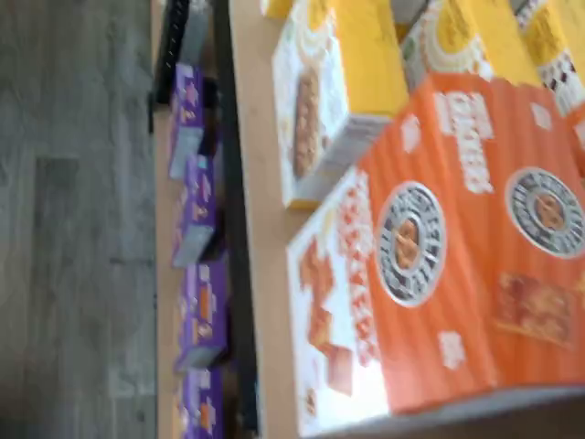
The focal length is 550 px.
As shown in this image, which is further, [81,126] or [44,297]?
[81,126]

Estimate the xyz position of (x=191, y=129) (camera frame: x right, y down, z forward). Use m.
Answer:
(-0.198, -0.182, 1.003)

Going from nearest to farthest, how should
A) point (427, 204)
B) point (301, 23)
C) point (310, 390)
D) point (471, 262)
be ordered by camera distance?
point (471, 262) → point (427, 204) → point (310, 390) → point (301, 23)

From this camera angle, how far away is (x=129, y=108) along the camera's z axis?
50.81 inches

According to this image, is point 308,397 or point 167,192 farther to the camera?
point 167,192

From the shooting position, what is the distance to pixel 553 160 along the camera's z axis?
246 millimetres

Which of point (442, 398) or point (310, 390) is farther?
point (310, 390)

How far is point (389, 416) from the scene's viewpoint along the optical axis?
265mm

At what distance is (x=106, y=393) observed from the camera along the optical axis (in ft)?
3.328

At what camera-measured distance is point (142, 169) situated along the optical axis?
1234mm

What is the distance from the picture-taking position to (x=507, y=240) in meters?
0.218

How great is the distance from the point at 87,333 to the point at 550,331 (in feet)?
3.249

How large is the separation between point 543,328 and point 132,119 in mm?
1212

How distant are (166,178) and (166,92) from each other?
19.2 cm

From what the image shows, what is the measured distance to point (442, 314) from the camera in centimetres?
22.2

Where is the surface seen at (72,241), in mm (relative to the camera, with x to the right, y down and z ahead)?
(-457, 25, 1113)

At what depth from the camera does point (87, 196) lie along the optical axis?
1164 millimetres

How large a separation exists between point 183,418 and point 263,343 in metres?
0.511

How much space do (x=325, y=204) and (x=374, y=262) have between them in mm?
84

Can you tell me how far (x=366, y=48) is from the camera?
0.355 m

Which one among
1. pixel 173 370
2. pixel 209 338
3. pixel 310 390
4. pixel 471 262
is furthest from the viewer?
pixel 173 370

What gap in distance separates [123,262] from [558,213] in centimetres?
101.4

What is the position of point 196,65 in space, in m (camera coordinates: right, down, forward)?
(-0.211, -0.332, 1.121)
